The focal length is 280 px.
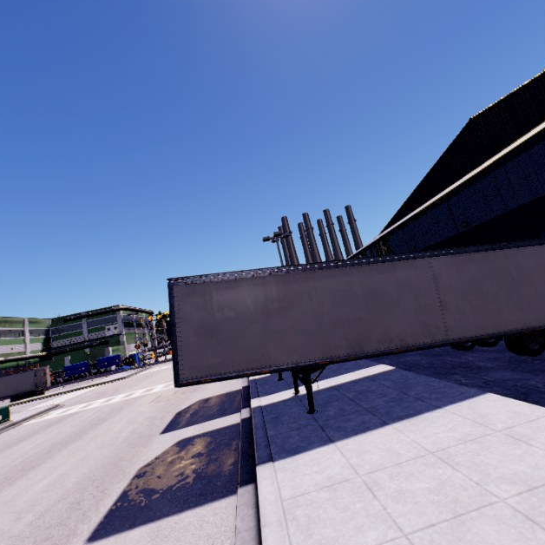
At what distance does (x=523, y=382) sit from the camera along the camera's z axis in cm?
795

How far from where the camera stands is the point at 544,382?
769 cm

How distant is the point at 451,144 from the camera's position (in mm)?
15895

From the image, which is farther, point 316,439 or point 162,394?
point 162,394

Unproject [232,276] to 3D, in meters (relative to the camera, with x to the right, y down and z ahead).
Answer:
(-1.13, 0.13, 7.76)

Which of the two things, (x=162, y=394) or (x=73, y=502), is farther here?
(x=162, y=394)

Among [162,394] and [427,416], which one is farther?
[162,394]

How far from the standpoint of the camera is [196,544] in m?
4.02

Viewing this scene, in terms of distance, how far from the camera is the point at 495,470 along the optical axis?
3.74m

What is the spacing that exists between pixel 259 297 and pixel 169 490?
15.3ft

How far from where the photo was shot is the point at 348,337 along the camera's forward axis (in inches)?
305

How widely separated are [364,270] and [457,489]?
17.9 feet

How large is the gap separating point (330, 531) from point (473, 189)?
17343 millimetres

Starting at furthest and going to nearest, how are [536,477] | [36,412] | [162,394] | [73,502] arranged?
[36,412]
[162,394]
[73,502]
[536,477]

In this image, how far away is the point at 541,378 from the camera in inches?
315

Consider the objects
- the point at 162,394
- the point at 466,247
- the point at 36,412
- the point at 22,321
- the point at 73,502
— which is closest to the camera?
the point at 73,502

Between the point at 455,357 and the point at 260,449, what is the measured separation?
10569 mm

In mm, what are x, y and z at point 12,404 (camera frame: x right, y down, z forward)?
(-30317, 15501, 32372)

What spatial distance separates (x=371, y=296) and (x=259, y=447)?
4.89 meters

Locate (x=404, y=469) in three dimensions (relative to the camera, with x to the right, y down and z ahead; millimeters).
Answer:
(2014, 3004, 4209)

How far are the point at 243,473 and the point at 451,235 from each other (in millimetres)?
17628

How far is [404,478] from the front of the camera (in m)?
3.99

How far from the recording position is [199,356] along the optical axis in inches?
286
